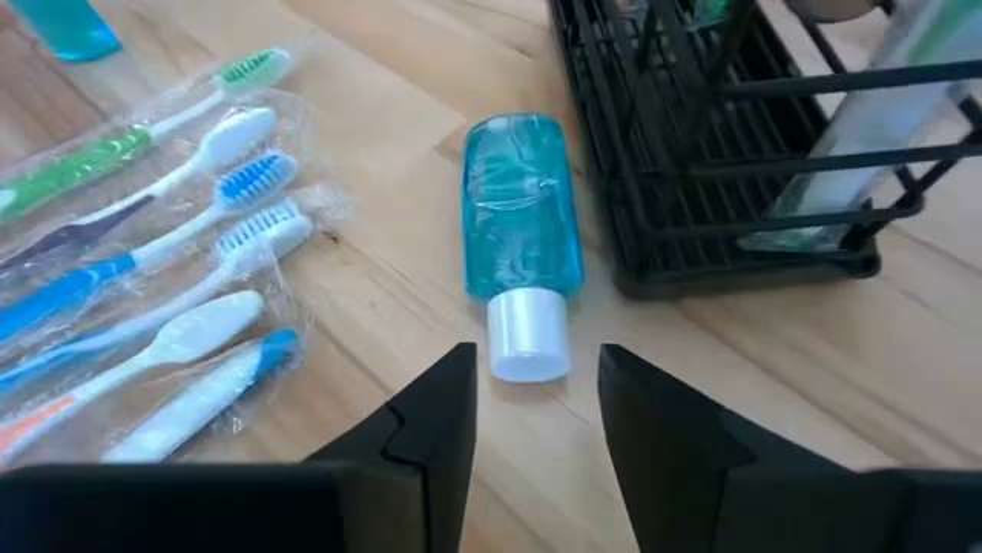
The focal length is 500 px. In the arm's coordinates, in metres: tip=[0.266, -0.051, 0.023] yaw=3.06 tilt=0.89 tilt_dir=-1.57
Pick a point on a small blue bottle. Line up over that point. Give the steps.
Small blue bottle: pixel (522, 231)
Going straight down, the gripper lands at: (541, 411)
Gap right in the image ~ -0.004 m
Gap up in the image ~ 0.050 m
Image right, in the arm's axes = (cos(yaw), sin(yaw)) = (cos(3.06), sin(3.06)) = (-0.997, 0.082)
Image up, in the arm's axes = (-sin(yaw), cos(yaw)) = (-0.082, -0.997)
Move = gap right * image right + gap up * image up = -0.004 * (-0.997, 0.082) + 0.050 * (-0.082, -0.997) = (0.000, -0.050) m
Target = tip + move = (0.266, -0.051) + (0.000, -0.050) = (0.266, -0.101) m
Distance to move = sqrt(0.000**2 + (-0.050)**2) = 0.050 m
Lined up already (within 0.02 m)? 0.050 >= 0.02, so no
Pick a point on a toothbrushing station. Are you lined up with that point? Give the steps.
Toothbrushing station: pixel (721, 169)
Going straight down, the gripper lands at: (541, 411)
Gap right in the image ~ 0.041 m
Gap up in the image ~ 0.036 m
Image right, in the arm's axes = (cos(yaw), sin(yaw)) = (cos(3.06), sin(3.06)) = (-0.997, 0.082)
Image up, in the arm's axes = (-sin(yaw), cos(yaw)) = (-0.082, -0.997)
Move = gap right * image right + gap up * image up = 0.041 * (-0.997, 0.082) + 0.036 * (-0.082, -0.997) = (-0.044, -0.033) m
Target = tip + move = (0.266, -0.051) + (-0.044, -0.033) = (0.222, -0.084) m
Distance to move = sqrt((-0.044)**2 + (-0.033)**2) = 0.055 m
Lined up (within 0.02 m)? 0.055 >= 0.02, so no
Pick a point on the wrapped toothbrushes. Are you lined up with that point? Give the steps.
Wrapped toothbrushes: pixel (157, 281)
Going straight down, the gripper lands at: (541, 411)
Gap right in the image ~ -0.132 m
Gap up in the image ~ 0.046 m
Image right, in the arm's axes = (cos(yaw), sin(yaw)) = (cos(3.06), sin(3.06)) = (-0.997, 0.082)
Image up, in the arm's axes = (-sin(yaw), cos(yaw)) = (-0.082, -0.997)
Move = gap right * image right + gap up * image up = -0.132 * (-0.997, 0.082) + 0.046 * (-0.082, -0.997) = (0.128, -0.057) m
Target = tip + move = (0.266, -0.051) + (0.128, -0.057) = (0.394, -0.108) m
Distance to move = sqrt(0.128**2 + (-0.057)**2) = 0.140 m
Lined up (within 0.02 m)? 0.140 >= 0.02, so no
